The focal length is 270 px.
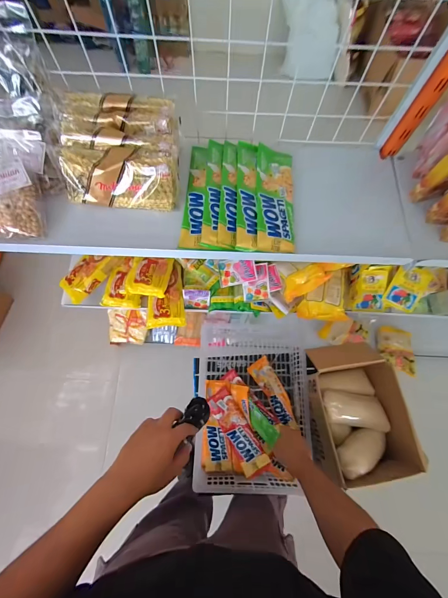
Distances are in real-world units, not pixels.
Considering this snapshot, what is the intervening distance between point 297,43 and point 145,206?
218.7 centimetres

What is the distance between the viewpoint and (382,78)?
1616 millimetres

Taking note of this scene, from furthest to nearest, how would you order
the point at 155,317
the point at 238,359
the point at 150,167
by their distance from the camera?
1. the point at 238,359
2. the point at 155,317
3. the point at 150,167

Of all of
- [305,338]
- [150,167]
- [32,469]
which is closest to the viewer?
[150,167]

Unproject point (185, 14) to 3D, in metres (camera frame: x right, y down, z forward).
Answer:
(-0.257, -1.889, 1.796)

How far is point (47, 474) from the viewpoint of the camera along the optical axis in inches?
77.97

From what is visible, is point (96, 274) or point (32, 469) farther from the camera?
point (32, 469)

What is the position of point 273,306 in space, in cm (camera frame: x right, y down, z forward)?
(15.2, 2.3, 83.0)

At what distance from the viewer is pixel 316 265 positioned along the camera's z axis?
757mm

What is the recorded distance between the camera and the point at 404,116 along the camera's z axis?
55.2 cm

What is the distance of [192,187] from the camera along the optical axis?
56.5cm

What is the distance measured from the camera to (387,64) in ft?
5.154

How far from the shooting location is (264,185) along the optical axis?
557 millimetres

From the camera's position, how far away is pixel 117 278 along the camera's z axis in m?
0.821

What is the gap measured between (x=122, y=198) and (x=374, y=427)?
877mm

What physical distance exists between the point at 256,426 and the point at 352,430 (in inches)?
11.03

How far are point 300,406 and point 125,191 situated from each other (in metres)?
0.720

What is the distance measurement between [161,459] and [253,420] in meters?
0.483

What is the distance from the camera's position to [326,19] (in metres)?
1.720

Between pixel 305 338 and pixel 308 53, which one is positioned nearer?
pixel 305 338

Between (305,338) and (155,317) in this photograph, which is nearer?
(155,317)

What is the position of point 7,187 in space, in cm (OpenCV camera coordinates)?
(-39.0, -20.0, 48.7)

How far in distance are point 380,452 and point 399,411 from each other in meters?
0.118
